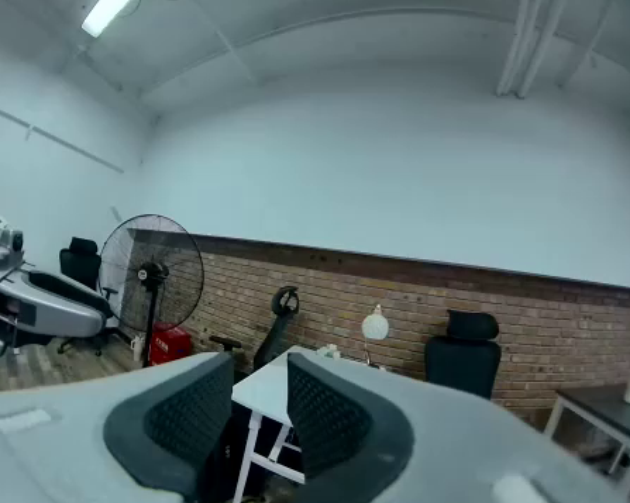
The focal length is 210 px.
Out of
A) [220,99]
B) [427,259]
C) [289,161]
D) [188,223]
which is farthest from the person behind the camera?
[220,99]

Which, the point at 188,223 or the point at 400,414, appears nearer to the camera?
the point at 400,414

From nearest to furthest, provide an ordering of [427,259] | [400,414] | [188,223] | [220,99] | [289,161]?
[400,414] < [427,259] < [289,161] < [188,223] < [220,99]

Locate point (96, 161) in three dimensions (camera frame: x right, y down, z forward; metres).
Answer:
(-2.450, -1.081, 1.509)

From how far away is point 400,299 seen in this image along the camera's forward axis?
1323mm

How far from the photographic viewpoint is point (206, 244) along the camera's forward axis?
175.1 centimetres

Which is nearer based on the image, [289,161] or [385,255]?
[385,255]

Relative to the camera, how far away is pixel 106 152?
1.604 m

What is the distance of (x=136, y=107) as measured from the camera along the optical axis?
5.941 ft

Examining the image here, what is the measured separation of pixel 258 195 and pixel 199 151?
0.963m

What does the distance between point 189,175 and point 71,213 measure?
59.00 inches

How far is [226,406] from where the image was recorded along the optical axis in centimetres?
8.9

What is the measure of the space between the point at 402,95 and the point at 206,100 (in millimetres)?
2066

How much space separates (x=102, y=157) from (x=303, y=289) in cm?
274.1

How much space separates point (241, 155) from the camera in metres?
1.643

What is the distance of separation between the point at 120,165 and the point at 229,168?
5.556ft

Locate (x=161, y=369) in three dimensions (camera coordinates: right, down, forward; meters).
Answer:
(-0.061, 0.051, 0.066)

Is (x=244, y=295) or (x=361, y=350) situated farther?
(x=244, y=295)

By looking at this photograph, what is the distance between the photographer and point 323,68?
5.202 ft

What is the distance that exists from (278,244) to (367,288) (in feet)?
2.184

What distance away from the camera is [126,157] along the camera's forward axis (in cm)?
186.9

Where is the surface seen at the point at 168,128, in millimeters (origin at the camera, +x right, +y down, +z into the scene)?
(-1802, -1618, 2060)

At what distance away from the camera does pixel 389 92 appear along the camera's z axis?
1405 mm
